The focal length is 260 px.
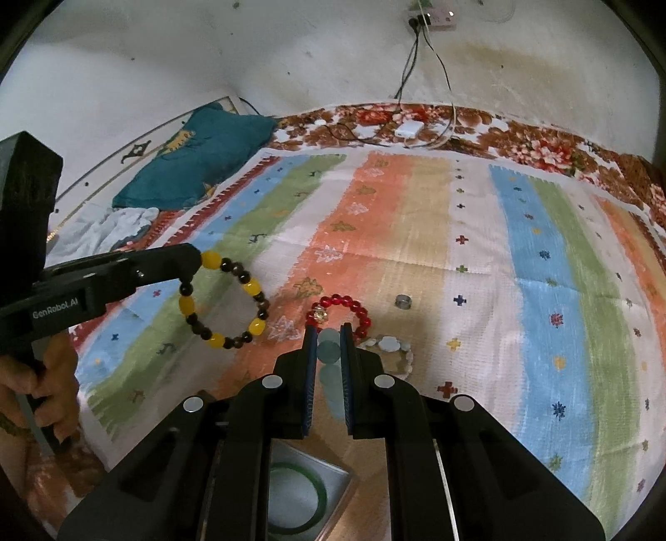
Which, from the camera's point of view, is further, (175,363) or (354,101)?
(354,101)

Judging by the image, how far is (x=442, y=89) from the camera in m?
0.696

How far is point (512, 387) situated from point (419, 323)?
0.129 meters

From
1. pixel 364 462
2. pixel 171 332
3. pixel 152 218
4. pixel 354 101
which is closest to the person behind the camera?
pixel 364 462

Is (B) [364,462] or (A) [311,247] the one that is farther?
(A) [311,247]

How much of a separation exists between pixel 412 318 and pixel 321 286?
123 mm

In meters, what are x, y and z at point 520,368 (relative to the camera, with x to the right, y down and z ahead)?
(0.196, 0.099, 0.199)

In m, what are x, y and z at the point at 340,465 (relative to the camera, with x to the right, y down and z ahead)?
(0.007, 0.166, 0.176)

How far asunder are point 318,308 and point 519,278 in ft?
0.895

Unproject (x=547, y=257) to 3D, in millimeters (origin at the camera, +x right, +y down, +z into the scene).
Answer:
(331, -23, 289)

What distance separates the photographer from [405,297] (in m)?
0.286

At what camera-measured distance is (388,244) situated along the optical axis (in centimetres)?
37.1

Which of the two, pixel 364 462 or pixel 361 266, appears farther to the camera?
pixel 361 266

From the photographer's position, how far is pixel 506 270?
0.960ft

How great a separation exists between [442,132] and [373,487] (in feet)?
2.855

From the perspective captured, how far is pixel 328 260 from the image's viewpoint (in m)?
0.369

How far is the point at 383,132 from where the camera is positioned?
0.743 m

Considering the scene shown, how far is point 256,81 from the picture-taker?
3.059ft

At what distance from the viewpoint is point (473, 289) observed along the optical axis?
0.284m

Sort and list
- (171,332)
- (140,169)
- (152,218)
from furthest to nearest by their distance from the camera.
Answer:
1. (140,169)
2. (152,218)
3. (171,332)

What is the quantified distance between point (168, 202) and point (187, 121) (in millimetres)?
513

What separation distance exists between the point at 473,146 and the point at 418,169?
0.840ft

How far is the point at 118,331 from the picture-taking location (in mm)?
314
